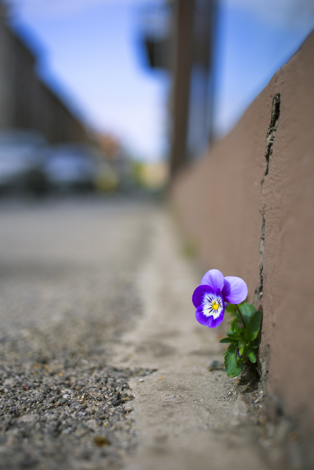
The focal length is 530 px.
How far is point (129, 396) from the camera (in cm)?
39.2
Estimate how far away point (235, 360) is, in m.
0.384
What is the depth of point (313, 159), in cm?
31.2
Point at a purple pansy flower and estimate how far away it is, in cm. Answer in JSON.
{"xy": [217, 296], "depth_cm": 39.1}
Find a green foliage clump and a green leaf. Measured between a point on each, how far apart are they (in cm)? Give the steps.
Green foliage clump: at (241, 338), depth ≈ 38.9 cm
Green leaf: at (253, 326), depth ≈ 38.4 cm
Gap across the image ≈ 1.2 cm
Depth gap = 38.9 − 38.4 = 0.5 cm
Distance = √(gap across the image² + depth gap²) = √(1.2² + 0.5²) = 1.3 cm
